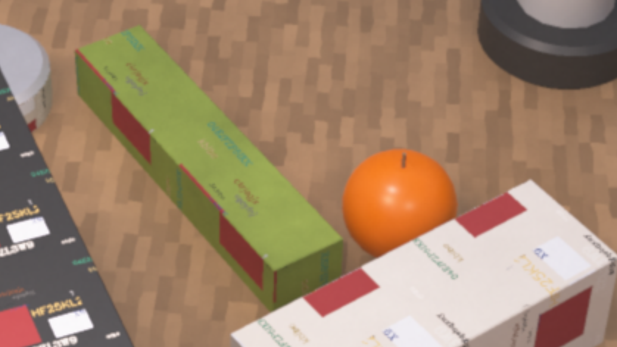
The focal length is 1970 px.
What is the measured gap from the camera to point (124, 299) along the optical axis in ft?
3.593

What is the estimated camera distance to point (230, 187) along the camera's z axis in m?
1.109

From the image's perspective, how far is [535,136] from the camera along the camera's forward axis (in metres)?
1.204

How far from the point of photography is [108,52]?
1192mm

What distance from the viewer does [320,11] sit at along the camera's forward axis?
128.6 centimetres

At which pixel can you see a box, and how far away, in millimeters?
(208,168), 1120 millimeters

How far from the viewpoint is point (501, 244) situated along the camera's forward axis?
3.406ft
